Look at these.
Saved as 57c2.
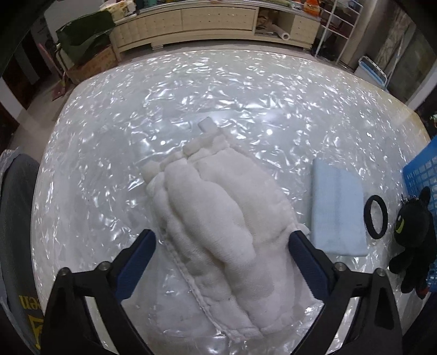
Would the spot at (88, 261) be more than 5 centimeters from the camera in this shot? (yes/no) Yes
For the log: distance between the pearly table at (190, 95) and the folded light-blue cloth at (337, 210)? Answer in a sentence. I'd say 18.7 centimeters.
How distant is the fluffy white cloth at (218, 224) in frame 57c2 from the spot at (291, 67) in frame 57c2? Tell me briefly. 25.8 centimeters or so.
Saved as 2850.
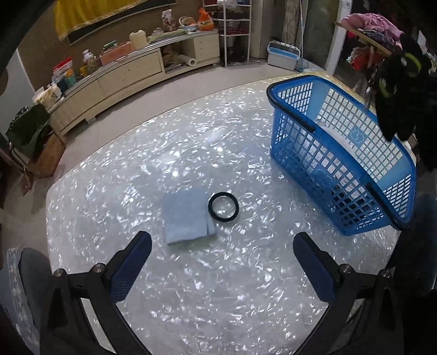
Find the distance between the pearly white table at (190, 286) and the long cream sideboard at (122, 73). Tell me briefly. Around 148.5 centimeters.
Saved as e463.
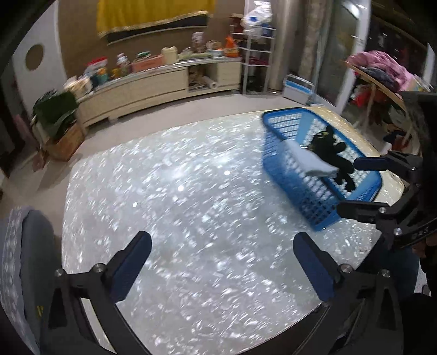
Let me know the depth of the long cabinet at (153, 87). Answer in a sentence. That's 126.0 centimeters.
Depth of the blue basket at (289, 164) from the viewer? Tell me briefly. Close to 29.2 centimeters.
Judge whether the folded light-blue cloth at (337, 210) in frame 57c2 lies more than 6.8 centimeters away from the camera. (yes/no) Yes
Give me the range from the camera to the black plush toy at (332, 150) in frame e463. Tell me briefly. Around 29.9 centimeters.
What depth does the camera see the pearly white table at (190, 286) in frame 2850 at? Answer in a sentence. That's 20.1 centimeters.
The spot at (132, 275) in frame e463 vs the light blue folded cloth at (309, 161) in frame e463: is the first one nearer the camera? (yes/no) Yes
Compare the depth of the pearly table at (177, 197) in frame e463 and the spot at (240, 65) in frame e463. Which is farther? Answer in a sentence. The farther one is the spot at (240, 65) in frame e463.
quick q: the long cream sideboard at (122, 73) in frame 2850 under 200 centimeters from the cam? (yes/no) Yes
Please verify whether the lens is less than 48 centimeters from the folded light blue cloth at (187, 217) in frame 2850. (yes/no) Yes
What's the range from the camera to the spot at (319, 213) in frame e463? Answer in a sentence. I'd estimate 26.4 centimeters.
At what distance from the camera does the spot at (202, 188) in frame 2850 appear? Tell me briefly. Roughly 27.6 centimeters.
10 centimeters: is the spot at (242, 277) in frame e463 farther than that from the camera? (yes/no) Yes
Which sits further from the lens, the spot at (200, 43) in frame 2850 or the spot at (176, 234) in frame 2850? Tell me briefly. the spot at (200, 43) in frame 2850
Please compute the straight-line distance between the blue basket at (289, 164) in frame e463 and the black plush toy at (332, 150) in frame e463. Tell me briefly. Close to 11.8 centimeters.
